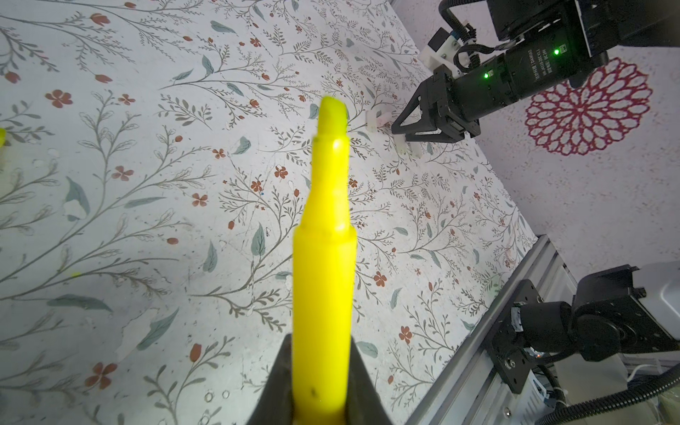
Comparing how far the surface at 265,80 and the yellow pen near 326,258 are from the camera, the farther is the surface at 265,80.
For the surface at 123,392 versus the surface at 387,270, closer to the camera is the surface at 123,392.
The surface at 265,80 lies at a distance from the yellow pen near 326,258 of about 0.332 metres.
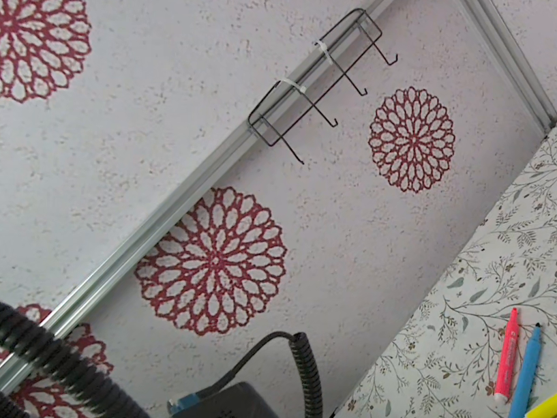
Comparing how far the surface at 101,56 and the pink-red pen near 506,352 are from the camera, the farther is the surface at 101,56.
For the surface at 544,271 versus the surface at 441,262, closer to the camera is the surface at 544,271.
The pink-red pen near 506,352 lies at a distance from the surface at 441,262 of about 0.329 metres.
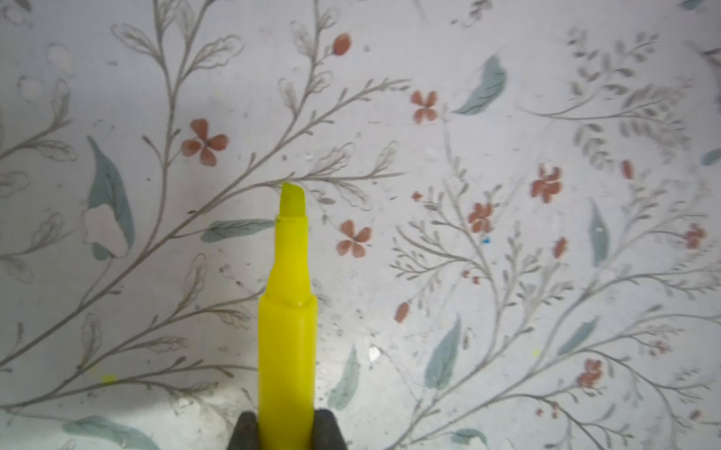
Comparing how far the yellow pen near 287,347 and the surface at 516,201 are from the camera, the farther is the surface at 516,201.
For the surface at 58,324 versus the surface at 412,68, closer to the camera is the surface at 58,324.
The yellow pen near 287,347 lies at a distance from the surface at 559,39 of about 0.163 metres.
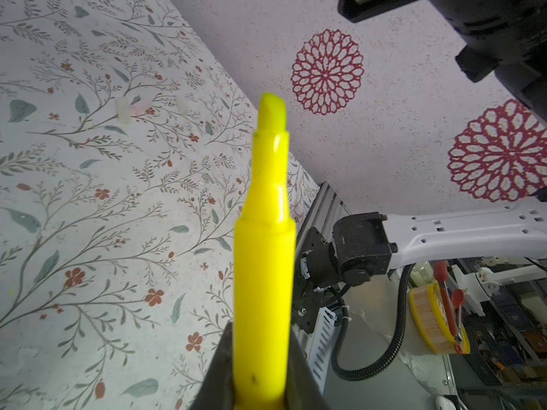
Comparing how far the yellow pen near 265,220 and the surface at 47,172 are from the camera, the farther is the surface at 47,172.
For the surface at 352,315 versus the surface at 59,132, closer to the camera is the surface at 59,132.
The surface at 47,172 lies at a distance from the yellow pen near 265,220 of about 0.288 metres.
